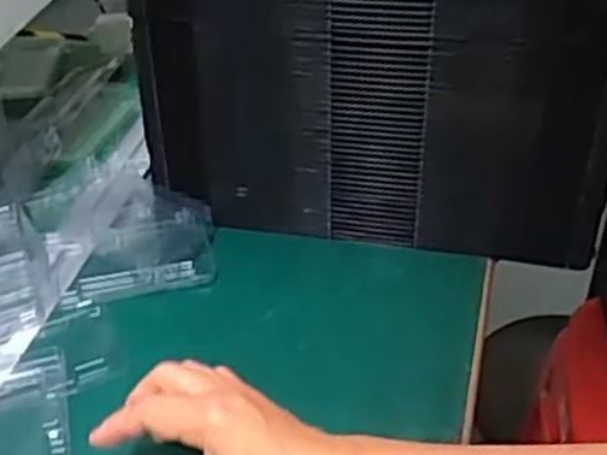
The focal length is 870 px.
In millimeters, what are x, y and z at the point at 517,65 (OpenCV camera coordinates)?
(138, -105, 571)

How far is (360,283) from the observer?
65.0cm

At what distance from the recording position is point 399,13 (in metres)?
0.555

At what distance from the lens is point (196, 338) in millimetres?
611

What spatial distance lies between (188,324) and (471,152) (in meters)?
0.235

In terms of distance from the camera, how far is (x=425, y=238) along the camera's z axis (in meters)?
0.668

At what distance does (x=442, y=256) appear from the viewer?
0.668m

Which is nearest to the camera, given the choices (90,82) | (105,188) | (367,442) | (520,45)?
(367,442)

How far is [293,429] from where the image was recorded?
47.3 cm

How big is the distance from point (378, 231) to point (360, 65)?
0.467 feet

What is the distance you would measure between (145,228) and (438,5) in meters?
0.283

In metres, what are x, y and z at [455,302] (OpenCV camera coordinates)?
(0.106, 0.052, 0.628)

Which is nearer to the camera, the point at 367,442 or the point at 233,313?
the point at 367,442

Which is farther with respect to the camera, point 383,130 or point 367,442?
point 383,130

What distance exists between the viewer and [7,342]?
0.607 meters

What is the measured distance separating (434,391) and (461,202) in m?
0.150

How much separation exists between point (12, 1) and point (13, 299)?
21.2 centimetres

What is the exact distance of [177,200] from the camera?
68.8 cm

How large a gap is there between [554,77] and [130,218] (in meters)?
0.331

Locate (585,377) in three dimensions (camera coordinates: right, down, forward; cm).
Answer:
(28.4, 15.1, 92.1)

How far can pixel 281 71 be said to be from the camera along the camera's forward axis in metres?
0.613

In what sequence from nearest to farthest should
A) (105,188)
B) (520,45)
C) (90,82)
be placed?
(520,45) < (105,188) < (90,82)
